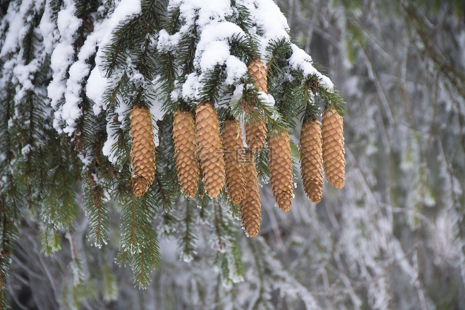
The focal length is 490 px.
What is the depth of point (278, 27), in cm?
76.4
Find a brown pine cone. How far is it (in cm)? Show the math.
Pixel: (209, 149)
Edges: (204, 102), (215, 196)
Size in the image = √((215 − 204)² + (196 − 102)²) = 95 px
Actual size ≈ 12.7 cm
Distance = focal length × actual size ÷ size in the image = 490 × 12.7 ÷ 95 = 65.5 cm
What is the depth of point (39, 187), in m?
0.887
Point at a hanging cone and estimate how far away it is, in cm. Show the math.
Pixel: (258, 124)
Edges: (255, 152), (258, 58)
Size in the image = √((258 − 255)² + (152 − 58)²) = 94 px
Actual size ≈ 12.9 cm
Distance = focal length × actual size ÷ size in the image = 490 × 12.9 ÷ 94 = 67.2 cm
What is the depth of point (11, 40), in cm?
93.5
